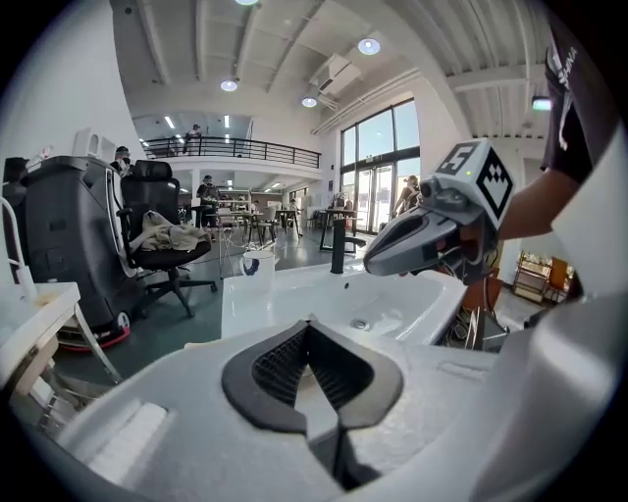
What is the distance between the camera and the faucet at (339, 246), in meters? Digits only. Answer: 0.473
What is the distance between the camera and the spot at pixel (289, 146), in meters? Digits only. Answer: 5.418
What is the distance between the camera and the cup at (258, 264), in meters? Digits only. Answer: 0.320
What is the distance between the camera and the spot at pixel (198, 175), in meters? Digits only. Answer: 4.120
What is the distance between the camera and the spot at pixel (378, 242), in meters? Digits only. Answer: 0.175
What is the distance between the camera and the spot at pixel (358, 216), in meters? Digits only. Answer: 5.317
